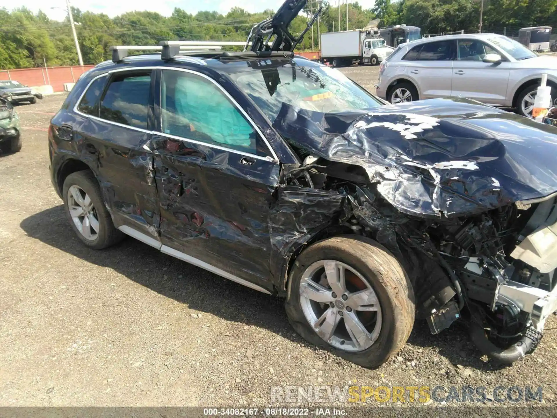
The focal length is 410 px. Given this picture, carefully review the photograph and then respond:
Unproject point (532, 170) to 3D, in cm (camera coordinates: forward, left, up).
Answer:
(240, -148, 23)

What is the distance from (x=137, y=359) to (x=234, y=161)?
5.09 ft

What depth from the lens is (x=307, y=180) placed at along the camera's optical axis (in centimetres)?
275

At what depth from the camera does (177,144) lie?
3.28 meters

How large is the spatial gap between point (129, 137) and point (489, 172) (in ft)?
9.41

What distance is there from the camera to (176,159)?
326cm

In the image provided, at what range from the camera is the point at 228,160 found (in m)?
2.96

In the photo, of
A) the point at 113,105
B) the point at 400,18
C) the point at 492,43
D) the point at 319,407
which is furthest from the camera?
the point at 400,18

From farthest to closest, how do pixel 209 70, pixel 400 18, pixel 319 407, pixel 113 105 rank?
pixel 400 18
pixel 113 105
pixel 209 70
pixel 319 407

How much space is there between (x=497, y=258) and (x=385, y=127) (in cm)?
111

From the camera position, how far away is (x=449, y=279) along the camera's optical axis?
2.56 meters

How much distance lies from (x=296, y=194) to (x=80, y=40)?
8318cm

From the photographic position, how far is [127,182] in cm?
373

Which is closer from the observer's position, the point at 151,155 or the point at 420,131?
the point at 420,131

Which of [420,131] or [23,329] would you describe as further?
[23,329]

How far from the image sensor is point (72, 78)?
1518 inches

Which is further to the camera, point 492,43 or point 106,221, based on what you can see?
point 492,43

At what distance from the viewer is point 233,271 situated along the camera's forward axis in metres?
3.16

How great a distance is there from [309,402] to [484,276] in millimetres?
1295

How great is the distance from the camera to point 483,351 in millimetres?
2629

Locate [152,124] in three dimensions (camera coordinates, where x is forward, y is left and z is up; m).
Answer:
(3.51, 1.07, 0.72)

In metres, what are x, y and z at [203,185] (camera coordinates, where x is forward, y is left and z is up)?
(3.12, 0.57, 0.18)

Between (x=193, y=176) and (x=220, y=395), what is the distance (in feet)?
5.14
